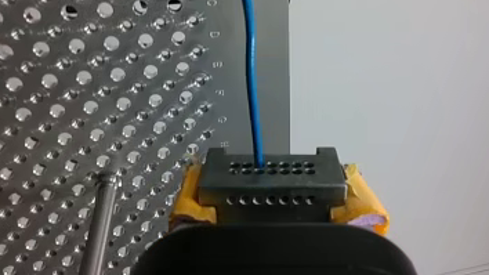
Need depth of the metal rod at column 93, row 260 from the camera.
0.223 m
